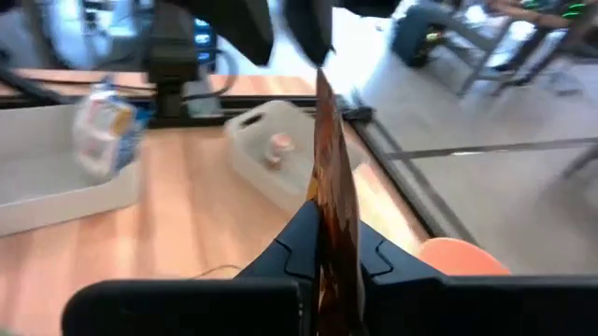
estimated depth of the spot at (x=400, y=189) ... 55.4 centimetres
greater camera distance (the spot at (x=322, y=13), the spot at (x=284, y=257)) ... the spot at (x=322, y=13)
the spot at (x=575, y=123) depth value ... 334.8 centimetres
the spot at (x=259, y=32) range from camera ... 9.6 centimetres
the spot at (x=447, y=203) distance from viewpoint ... 194.4 centimetres
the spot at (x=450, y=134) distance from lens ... 258.6 centimetres
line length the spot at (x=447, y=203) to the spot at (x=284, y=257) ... 212.1 centimetres
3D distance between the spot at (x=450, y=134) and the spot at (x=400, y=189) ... 234.1 centimetres
